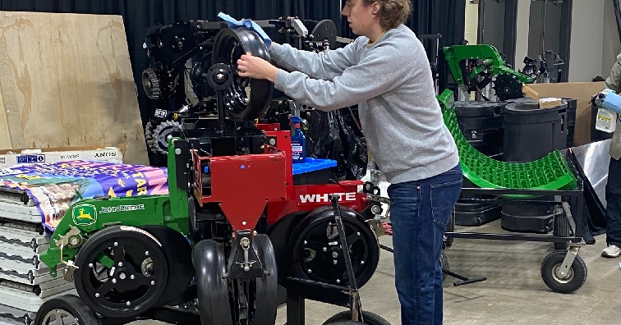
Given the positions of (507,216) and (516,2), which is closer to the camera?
(507,216)

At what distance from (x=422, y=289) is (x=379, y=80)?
814mm

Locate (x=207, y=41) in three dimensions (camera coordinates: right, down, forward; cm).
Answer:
(-64, -75, 484)

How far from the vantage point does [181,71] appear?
578 cm

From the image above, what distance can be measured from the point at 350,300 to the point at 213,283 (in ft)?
1.76

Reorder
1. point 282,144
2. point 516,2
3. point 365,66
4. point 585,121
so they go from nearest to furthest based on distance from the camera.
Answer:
point 365,66 → point 282,144 → point 585,121 → point 516,2

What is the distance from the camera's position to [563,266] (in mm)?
4450

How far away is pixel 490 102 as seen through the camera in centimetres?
668

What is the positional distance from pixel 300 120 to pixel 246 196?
283 cm

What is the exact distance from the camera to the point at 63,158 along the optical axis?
4.68 m

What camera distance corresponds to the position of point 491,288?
4570mm

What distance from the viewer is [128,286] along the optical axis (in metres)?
3.02

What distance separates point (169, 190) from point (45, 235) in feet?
2.59

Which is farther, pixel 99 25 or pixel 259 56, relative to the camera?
pixel 99 25

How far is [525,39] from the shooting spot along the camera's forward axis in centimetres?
1230

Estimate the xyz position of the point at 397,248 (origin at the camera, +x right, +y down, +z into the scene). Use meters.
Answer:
(0.32, 0.32, 2.93)

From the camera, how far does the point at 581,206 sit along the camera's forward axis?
4531 mm

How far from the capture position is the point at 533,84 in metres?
7.79

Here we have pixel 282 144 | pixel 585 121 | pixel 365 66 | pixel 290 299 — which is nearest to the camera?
pixel 365 66

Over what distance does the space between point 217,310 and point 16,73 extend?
10.4 feet

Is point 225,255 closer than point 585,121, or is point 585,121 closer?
point 225,255

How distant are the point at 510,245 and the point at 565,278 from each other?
1201mm

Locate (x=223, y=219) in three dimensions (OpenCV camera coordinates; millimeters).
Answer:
(-340, 221, 3004)
